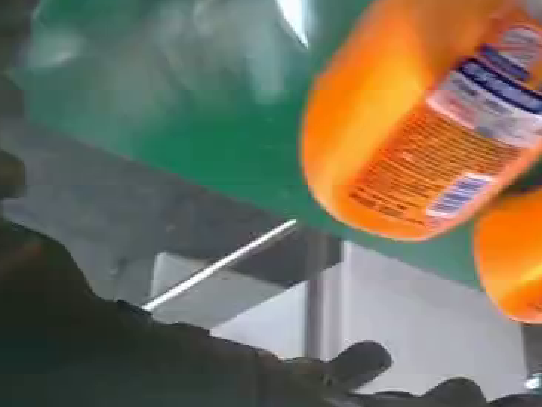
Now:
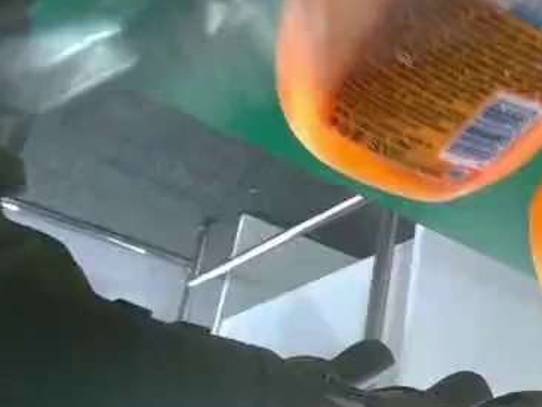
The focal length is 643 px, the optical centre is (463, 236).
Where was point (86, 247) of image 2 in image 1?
out of view
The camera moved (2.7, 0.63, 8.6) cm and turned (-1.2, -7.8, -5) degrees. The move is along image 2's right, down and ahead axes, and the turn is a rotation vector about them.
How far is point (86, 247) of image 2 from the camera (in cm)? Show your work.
In image 1: out of view, so can't triangulate
Estimated depth ≈ 196.8 cm
